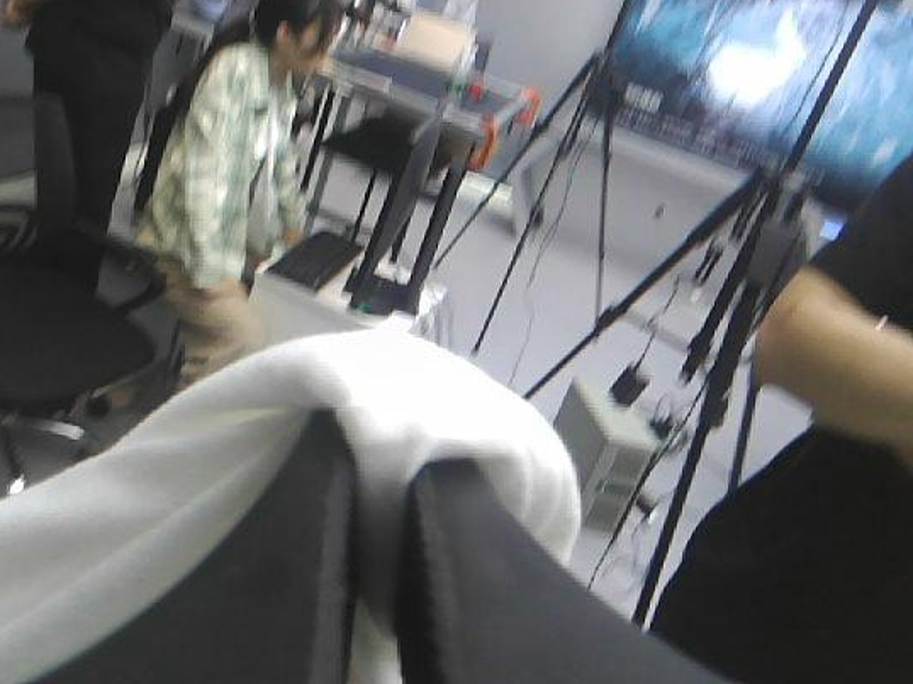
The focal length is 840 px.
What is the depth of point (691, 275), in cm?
186.0
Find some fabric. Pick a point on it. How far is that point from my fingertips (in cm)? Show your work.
Where the fingertips would meet: at (377, 457), depth ≈ 12.2 cm
Fabric: at (194, 224), depth ≈ 190.0 cm
Ahead = object depth - fingertip depth = 190.0 - 12.2 = 177.8 cm
Right of the fingertips ≈ -39.6 cm
Down from the fingertips ≈ -6.0 cm
Distance = sqrt(ahead^2 + right^2 + down^2) = sqrt(177.8^2 + (-39.6)^2 + (-6.0)^2) = 182.3 cm
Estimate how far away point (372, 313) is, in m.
2.112
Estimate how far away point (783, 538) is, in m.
0.737
